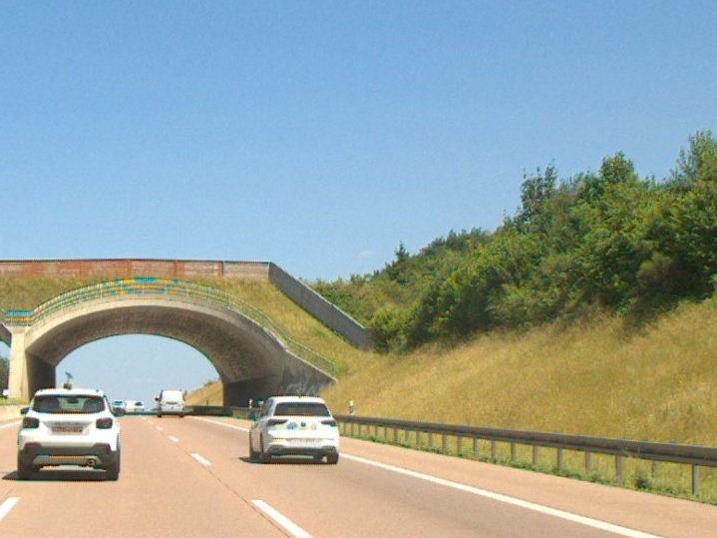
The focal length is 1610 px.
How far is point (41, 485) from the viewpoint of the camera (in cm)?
2490

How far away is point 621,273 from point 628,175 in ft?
42.5

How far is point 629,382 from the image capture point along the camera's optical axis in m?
48.8

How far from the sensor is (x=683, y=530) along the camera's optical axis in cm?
1863

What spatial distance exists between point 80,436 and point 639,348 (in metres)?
29.1

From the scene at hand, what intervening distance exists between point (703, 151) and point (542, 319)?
19.4 m

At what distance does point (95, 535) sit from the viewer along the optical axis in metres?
16.5

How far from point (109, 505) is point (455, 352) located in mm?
60404

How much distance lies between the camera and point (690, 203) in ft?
185

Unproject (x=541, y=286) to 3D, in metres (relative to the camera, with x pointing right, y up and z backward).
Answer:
(8.28, -0.82, -75.43)

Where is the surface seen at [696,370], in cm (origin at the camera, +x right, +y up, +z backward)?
(884, -260, -4390)

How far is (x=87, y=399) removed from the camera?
83.0 ft

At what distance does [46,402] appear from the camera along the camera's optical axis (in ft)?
83.0

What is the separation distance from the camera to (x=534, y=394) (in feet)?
183

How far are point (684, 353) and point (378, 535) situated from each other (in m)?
30.5

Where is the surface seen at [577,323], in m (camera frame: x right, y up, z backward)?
(8.56, -2.10, -65.07)

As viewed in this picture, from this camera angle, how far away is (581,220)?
74.8m

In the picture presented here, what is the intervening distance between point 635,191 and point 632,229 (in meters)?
11.3
